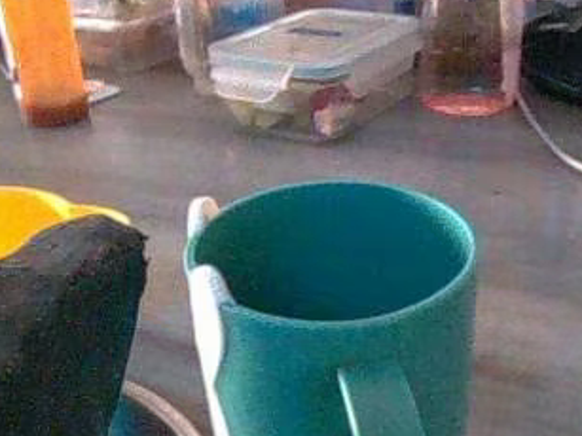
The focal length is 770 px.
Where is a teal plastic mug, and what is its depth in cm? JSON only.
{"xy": [330, 287], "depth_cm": 24.8}
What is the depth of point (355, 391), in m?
0.176
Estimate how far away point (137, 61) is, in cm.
67.9
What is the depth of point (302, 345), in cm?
17.8
